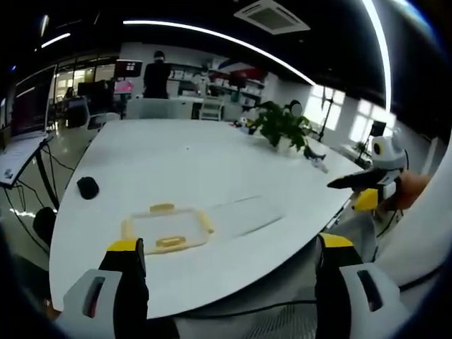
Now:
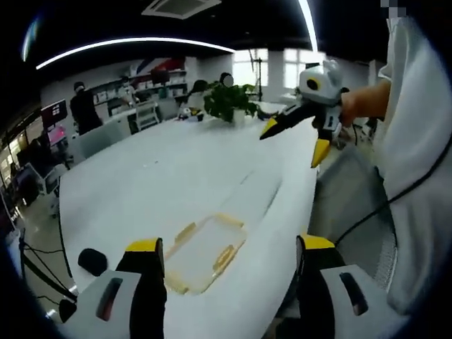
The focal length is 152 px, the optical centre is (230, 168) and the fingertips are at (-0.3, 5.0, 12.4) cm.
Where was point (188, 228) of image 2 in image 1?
[164, 205]
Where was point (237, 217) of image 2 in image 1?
[212, 224]
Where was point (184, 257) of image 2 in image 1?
[148, 224]
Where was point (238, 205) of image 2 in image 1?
[223, 215]
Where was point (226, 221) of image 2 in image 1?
[201, 221]
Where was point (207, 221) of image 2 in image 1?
[187, 211]
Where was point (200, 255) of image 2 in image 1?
[160, 231]
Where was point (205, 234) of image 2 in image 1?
[177, 220]
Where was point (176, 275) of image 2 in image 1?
[132, 231]
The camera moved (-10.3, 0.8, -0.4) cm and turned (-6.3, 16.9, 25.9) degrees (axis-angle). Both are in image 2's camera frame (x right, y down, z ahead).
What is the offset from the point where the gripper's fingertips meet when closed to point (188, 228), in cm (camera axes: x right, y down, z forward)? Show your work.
Same point in image 1: (164, 205)
Lens distortion: small
With the camera's turn undone = (164, 205) rotated by (6.3, -16.9, -25.9) degrees = (131, 232)
Disparity in x = 131 - 188 = -57 px
Pixels from centre = 131 - 230 = -99 px
Depth = (focal length * move right - pixels from centre * move ahead) / disparity = (152 * (-10.3) - (-99) * (-0.4)) / (-57) = (-1565.6 - 39.6) / (-57) = -1605.2 / (-57) = 28.2 cm
Right of the camera ≈ -8.5 cm
Down from the camera ≈ 12.0 cm
Offset = (right, down, depth) - fingertips = (-8.5, 12.0, 28.2) - (-0.3, 5.0, 12.4) = (-8.2, 7.0, 15.8) cm
If I closed now, would that point be between the fingertips? no
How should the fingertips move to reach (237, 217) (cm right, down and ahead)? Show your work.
Same point in image 1: (212, 224)
Lens distortion: small
With the camera's turn undone = (212, 224) rotated by (6.3, -16.9, -25.9) degrees = (191, 221)
Disparity in x = 191 - 237 = -46 px
Pixels from centre = 191 - 230 = -39 px
Depth = (focal length * move right - pixels from centre * move ahead) / disparity = (152 * (-10.3) - (-39) * (-0.4)) / (-46) = (-1565.6 - 15.6) / (-46) = -1581.2 / (-46) = 34.4 cm
Right of the camera ≈ 1.7 cm
Down from the camera ≈ 11.4 cm
Offset = (right, down, depth) - fingertips = (1.7, 11.4, 34.4) - (-0.3, 5.0, 12.4) = (2.0, 6.4, 22.0) cm
If I closed now, would that point be between the fingertips? no
